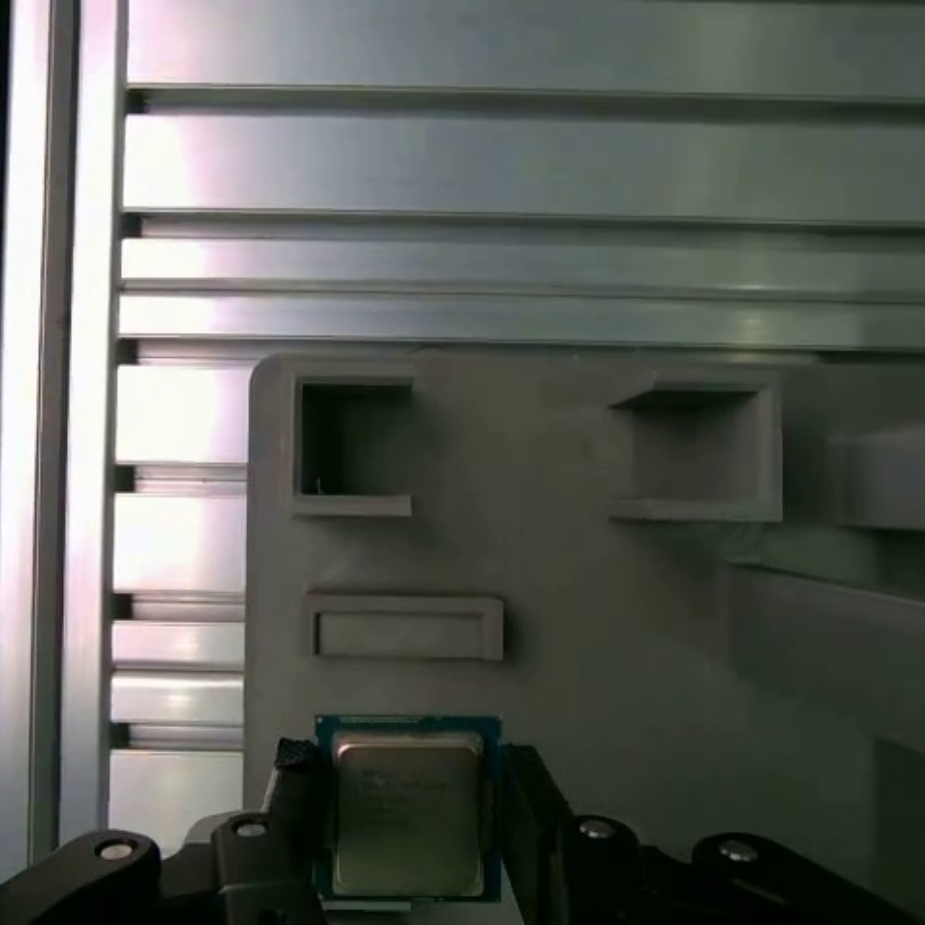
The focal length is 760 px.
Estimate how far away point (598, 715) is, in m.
0.228
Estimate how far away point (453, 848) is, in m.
0.146
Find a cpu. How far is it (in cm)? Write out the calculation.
Location: (407, 812)
Opposite edges: (330, 808), (494, 808)
Span in the image = 494 - 330 = 164 px
Actual span: about 3.2 cm
Depth = focal length * actual span / span in the image = 760 * 3.2 / 164 = 14.8 cm
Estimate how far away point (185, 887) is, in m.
0.099
